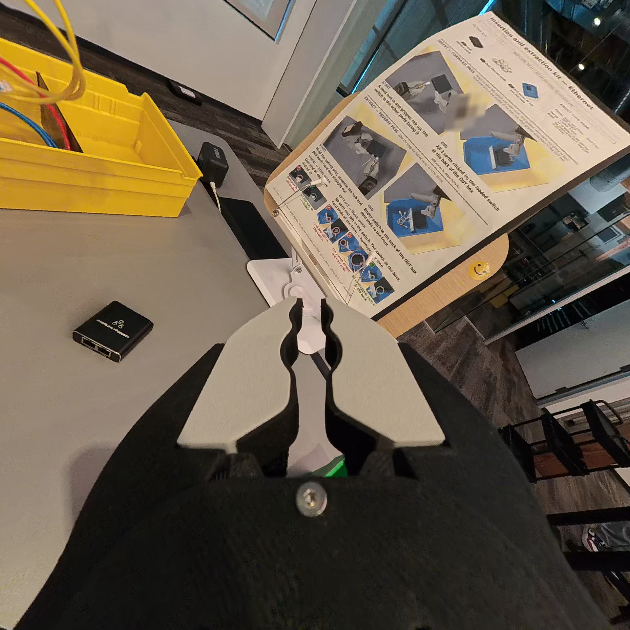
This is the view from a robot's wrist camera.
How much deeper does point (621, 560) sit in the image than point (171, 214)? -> 104.5 cm behind.
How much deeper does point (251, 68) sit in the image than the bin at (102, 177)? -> 235.2 cm behind.
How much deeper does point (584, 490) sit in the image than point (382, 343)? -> 257.3 cm behind.
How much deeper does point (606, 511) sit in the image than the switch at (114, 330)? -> 93.3 cm behind.
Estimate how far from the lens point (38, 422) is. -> Depth: 24.3 cm.
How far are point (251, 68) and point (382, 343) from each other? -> roughly 369.7 cm
